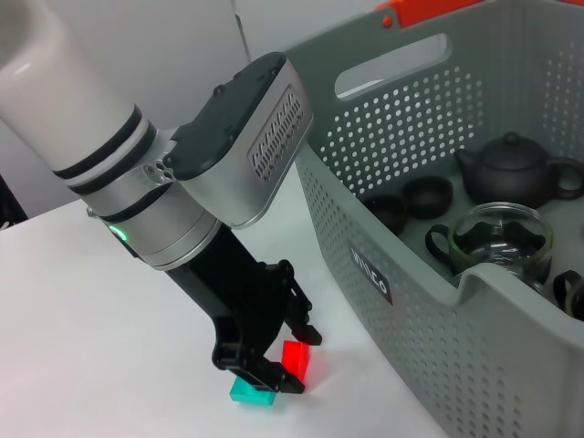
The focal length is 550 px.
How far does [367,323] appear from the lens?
1.354ft

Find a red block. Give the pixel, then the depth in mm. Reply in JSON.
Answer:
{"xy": [296, 358], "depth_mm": 405}

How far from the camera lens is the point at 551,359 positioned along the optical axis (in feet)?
0.660

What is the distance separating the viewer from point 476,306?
23.0 centimetres

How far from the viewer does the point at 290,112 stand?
11.60 inches

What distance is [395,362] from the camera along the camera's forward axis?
1.261ft

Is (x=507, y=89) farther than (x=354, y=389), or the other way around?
(x=507, y=89)

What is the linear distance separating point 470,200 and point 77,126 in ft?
1.249

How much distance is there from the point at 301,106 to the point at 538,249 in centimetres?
24.9

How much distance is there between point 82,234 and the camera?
0.644 m

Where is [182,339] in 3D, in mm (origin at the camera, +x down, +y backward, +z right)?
(101, -477, -99)

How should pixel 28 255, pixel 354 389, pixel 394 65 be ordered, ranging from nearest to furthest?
pixel 354 389, pixel 28 255, pixel 394 65

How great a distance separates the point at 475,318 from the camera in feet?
0.777

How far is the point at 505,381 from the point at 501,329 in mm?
35

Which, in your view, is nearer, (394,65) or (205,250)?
(205,250)

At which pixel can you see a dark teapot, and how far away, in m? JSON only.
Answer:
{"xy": [516, 170], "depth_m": 0.485}

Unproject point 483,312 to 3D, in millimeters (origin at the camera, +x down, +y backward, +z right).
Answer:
(37, -227, 76)

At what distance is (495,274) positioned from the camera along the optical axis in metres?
0.208

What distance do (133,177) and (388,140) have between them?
299 mm
